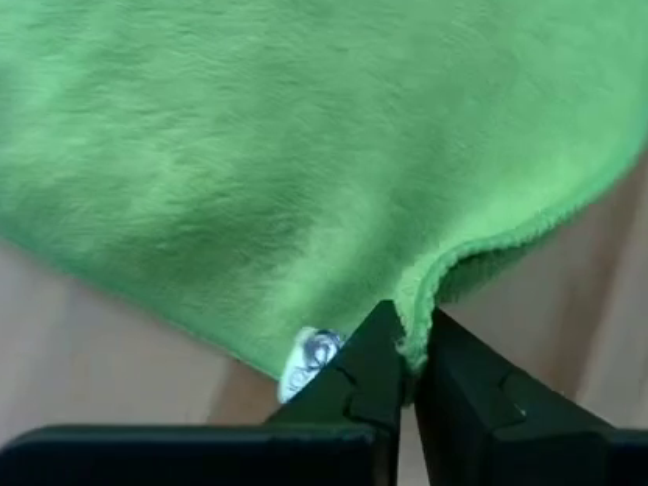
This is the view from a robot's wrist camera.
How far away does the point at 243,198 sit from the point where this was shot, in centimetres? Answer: Close to 12.6 centimetres.
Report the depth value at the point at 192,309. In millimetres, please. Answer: Roughly 126 millimetres from the viewpoint.
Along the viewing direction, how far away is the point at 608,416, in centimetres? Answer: Estimated at 12.7 centimetres.
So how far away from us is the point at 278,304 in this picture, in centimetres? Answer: About 12.4 centimetres from the camera.
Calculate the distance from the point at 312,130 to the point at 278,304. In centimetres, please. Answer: Around 4.5 centimetres.
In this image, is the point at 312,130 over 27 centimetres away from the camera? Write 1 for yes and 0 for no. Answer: 0
